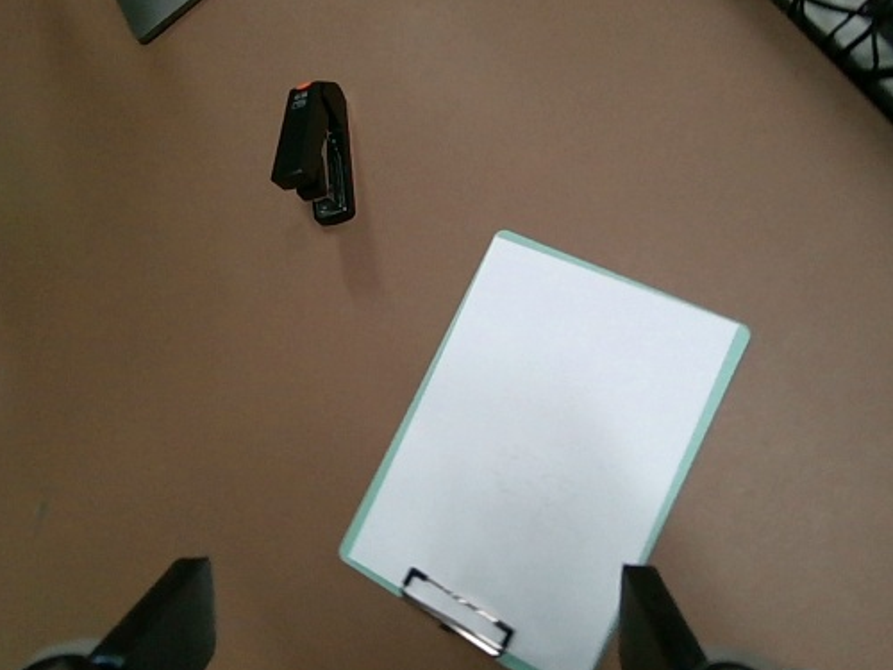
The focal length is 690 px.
**Question:** how far away is the white clipboard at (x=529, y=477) from the camera in this shot
**Answer:** About 54.3 centimeters

**Question:** Which side of the fingers is the white clipboard on, and how far over?
**Answer:** Right by 6.2 centimeters

